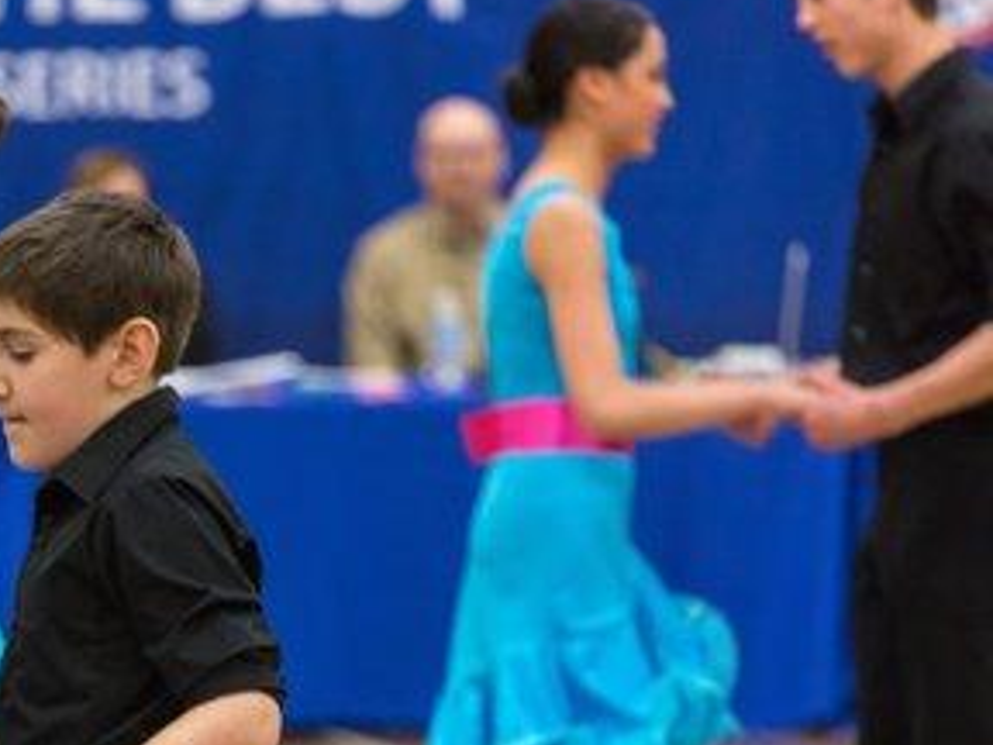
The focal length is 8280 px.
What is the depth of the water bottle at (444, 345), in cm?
2334.4
